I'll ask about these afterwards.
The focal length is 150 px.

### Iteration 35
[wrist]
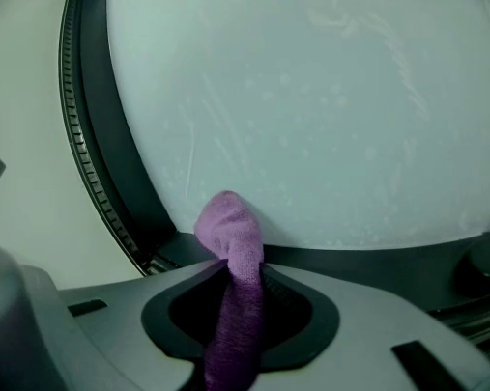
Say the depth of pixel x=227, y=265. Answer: ~10.1 cm
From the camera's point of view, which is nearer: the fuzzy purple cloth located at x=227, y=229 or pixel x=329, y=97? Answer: pixel x=329, y=97
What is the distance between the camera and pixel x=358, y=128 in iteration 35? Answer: ~6.4 cm

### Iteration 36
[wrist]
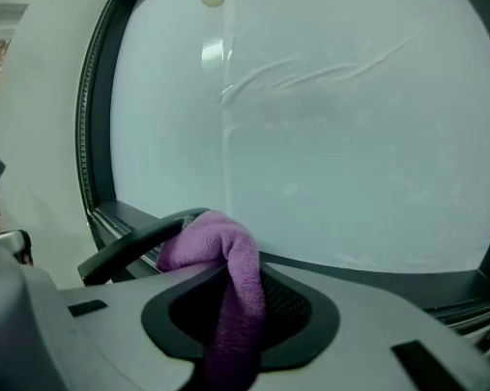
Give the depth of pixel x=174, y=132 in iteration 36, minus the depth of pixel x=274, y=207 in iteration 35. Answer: 7.5 cm

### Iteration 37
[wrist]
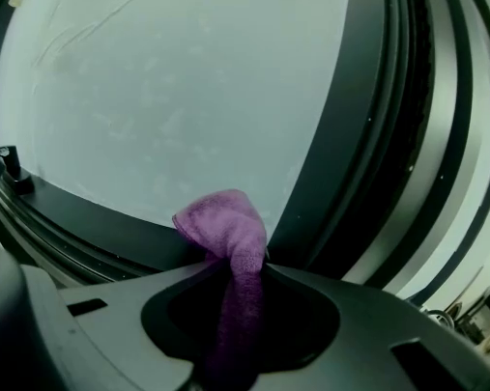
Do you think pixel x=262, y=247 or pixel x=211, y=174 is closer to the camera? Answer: pixel x=262, y=247
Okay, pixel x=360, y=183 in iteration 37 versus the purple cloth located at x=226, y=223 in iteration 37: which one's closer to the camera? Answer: pixel x=360, y=183 in iteration 37
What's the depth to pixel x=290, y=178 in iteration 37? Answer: ~12.7 cm
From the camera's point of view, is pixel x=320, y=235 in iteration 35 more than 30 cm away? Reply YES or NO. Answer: NO
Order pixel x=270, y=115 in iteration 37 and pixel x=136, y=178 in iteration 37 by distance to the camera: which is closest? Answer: pixel x=270, y=115 in iteration 37
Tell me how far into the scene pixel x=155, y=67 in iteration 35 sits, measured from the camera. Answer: ~10.6 cm
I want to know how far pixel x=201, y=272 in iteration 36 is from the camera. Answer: ~8.5 cm
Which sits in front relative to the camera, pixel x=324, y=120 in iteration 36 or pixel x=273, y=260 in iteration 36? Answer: pixel x=324, y=120 in iteration 36
